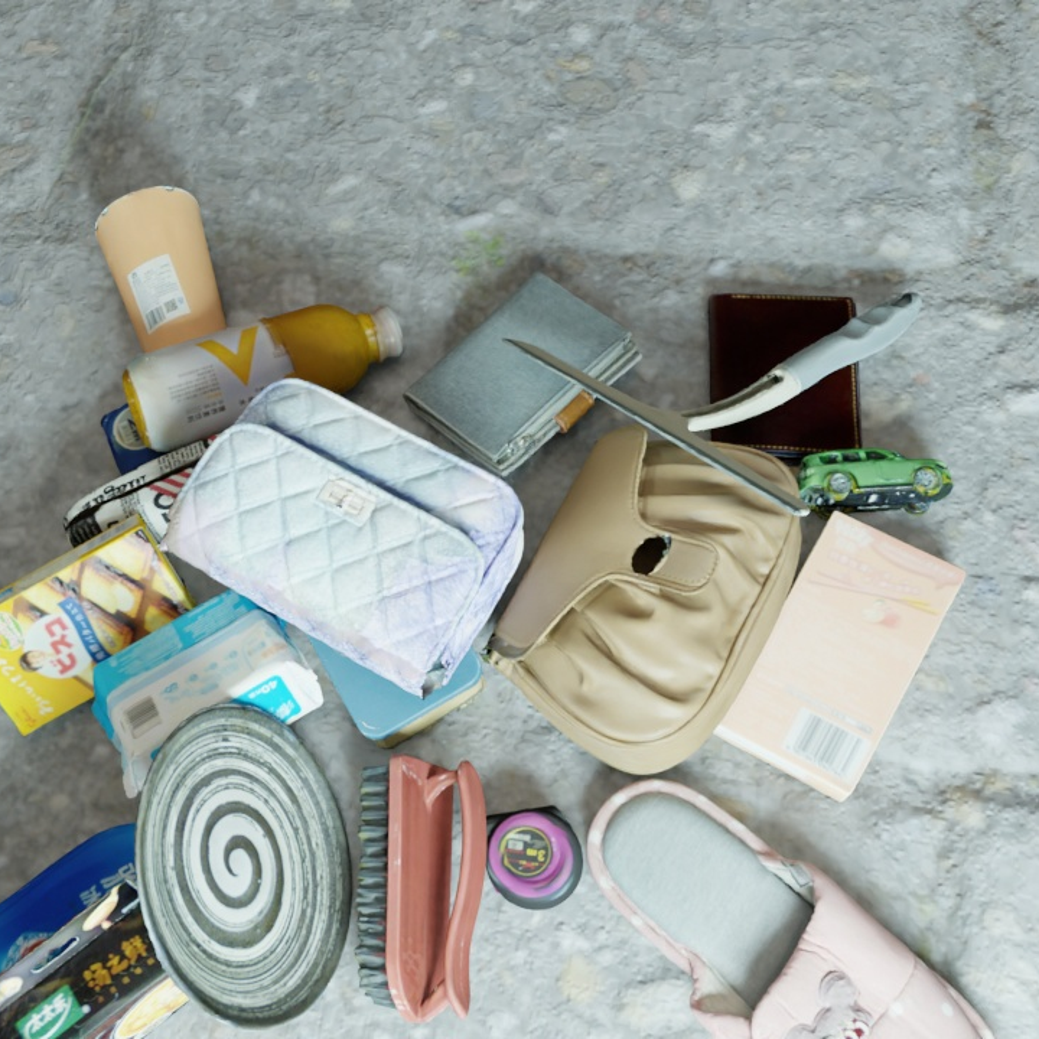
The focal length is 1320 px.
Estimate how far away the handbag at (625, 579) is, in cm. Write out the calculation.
Edges: (719, 470), (572, 742)
Real size ≈ 18.4 cm
Apparent size = √((719 − 572)² + (742 − 470)²) = 309 px
Depth = focal length × real size / apparent size = 1320 × 18.4 / 309 = 78.6 cm
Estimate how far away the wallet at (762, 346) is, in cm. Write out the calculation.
Edges: (790, 294), (790, 465)
Real size ≈ 11.2 cm
Apparent size = 465 − 294 = 171 px
Depth = focal length × real size / apparent size = 1320 × 11.2 / 171 = 86.5 cm
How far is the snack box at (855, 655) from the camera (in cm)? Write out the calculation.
Edges: (901, 540), (780, 771)
Real size ≈ 15.6 cm
Apparent size = √((901 − 780)² + (771 − 540)²) = 261 px
Depth = focal length × real size / apparent size = 1320 × 15.6 / 261 = 78.9 cm
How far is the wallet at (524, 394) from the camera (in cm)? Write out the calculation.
Edges: (450, 442), (598, 310)
Real size ≈ 13.3 cm
Apparent size = √((598 − 450)² + (442 − 310)²) = 198 px
Depth = focal length × real size / apparent size = 1320 × 13.3 / 198 = 88.7 cm
